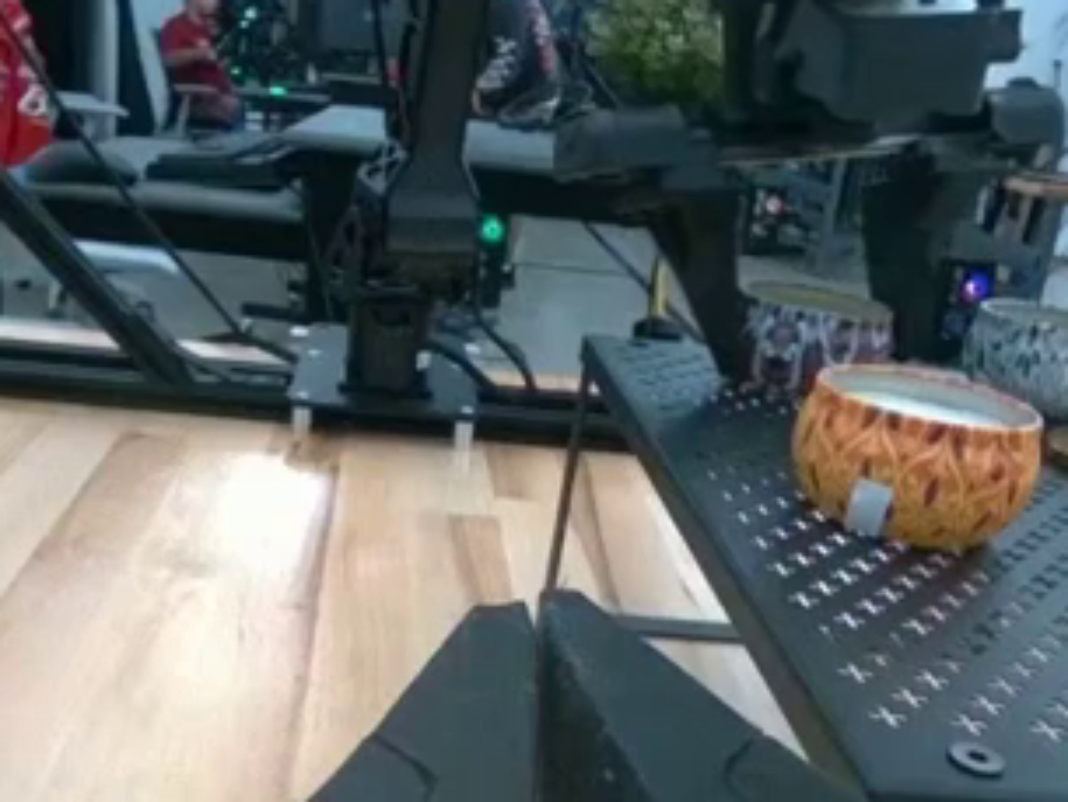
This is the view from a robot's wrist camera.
**How wide is the small round pot at (x=912, y=439) from the gripper's point of view?**
2.4 inches

**Along the viewing direction, how far away is the small round pot at (x=912, y=439)?**
11.4 inches

